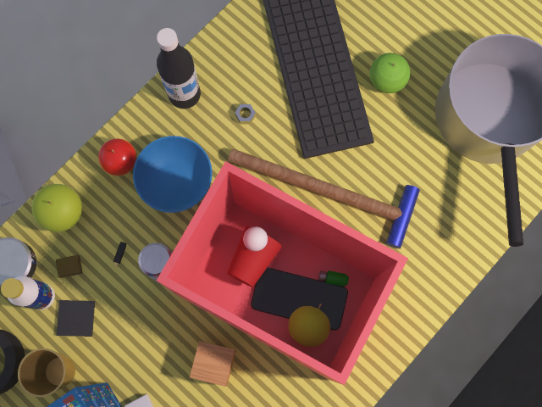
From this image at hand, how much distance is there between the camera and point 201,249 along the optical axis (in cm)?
115.2

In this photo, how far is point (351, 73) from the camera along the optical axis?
128.6 cm

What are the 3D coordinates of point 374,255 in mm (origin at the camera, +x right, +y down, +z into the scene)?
(155, 78, 1049)

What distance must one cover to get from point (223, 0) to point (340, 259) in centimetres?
136.5

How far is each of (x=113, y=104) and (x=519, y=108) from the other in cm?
135.6

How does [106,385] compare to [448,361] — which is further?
[448,361]

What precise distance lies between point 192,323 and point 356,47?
587mm

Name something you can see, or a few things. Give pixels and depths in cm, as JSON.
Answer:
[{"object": "block", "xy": [69, 266], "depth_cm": 120.3}, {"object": "cup", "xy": [251, 261], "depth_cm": 115.7}]

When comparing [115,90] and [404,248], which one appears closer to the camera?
[404,248]

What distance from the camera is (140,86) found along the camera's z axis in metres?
2.251

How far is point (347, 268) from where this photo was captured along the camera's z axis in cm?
122.0

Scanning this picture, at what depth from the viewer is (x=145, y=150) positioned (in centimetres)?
122.4

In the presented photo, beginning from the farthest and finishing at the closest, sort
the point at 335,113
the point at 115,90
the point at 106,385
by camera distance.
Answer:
1. the point at 115,90
2. the point at 335,113
3. the point at 106,385

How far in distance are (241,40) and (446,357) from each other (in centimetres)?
121.7

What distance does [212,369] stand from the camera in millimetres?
1127

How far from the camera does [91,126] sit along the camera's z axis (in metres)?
2.221

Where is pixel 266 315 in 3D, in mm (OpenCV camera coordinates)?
(-8, 192, 1201)

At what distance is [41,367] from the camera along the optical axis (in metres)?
1.161
